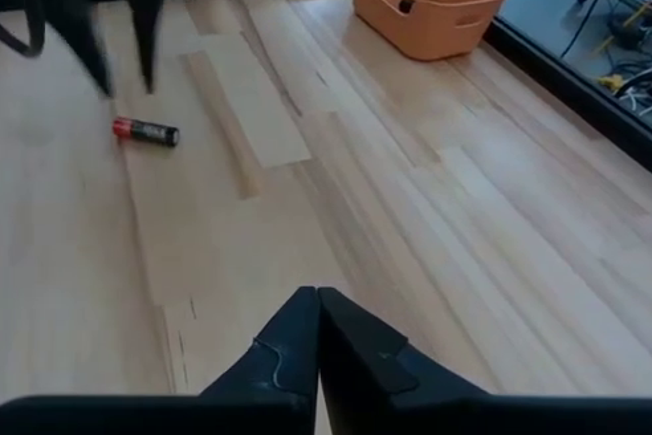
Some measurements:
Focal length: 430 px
* **the battery at (146, 131) sideways distance from gripper:** Left: 4.1 inches.
* **Vertical end effector aim correction toward the battery at (146, 131) (wrist cam):** Up.
* **fingertip advance needed to reach the battery at (146, 131):** 9.2 inches.
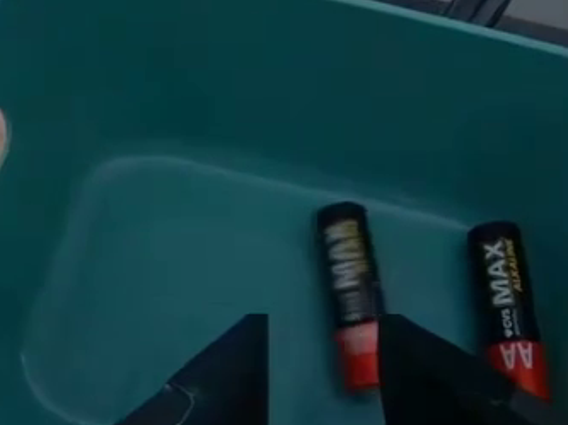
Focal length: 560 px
* **the teal bin at (142, 135) sideways distance from gripper:** Left: 1.9 inches.
* **Vertical end effector aim correction toward the teal bin at (142, 135) (wrist cam):** Up.
* **fingertip advance needed to reach the teal bin at (142, 135):** 2.6 inches.
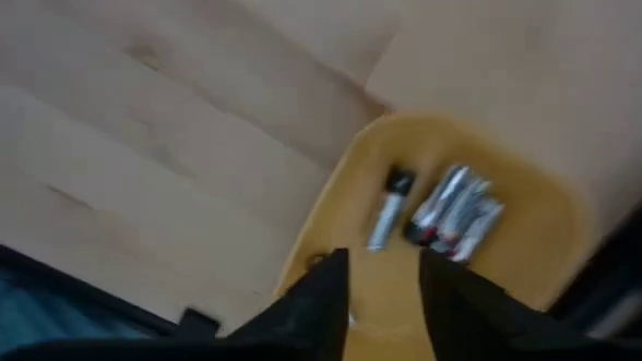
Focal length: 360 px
* **the yellow bin at (546, 235) sideways distance from gripper:** Right: 3.1 inches.
* **fingertip advance needed to reach the yellow bin at (546, 235):** 2.0 inches.
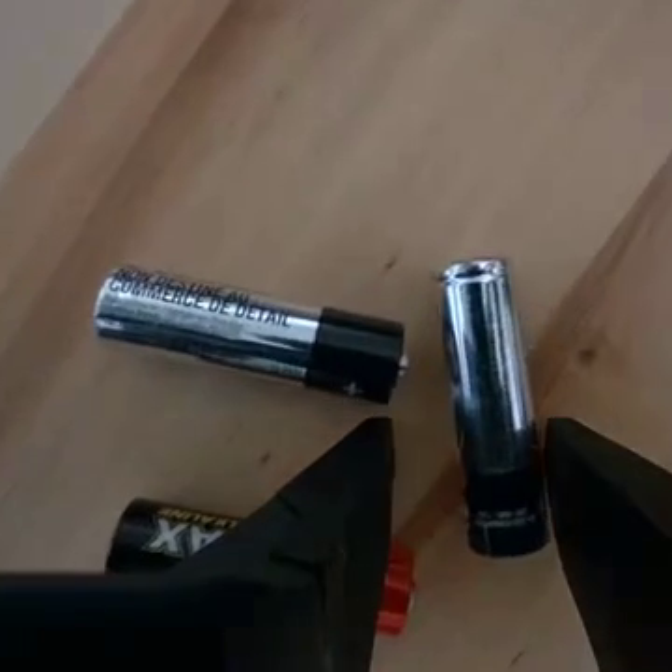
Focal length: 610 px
* **the silvery battery at (488, 404) sideways distance from gripper:** Right: 0.1 inches.
